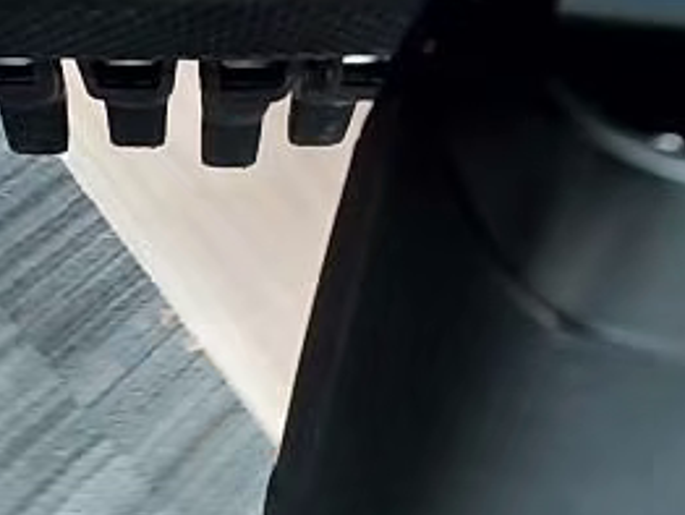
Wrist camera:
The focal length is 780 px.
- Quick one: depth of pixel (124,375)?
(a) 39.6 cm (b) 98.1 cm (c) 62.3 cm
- c
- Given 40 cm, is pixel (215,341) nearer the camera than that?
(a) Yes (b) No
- b
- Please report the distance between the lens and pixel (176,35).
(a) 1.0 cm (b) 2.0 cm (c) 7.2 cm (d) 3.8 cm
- c
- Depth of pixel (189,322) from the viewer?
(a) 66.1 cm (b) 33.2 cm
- a
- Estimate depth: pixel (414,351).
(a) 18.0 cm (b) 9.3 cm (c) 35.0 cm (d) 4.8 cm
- d
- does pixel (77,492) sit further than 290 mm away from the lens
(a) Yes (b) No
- a
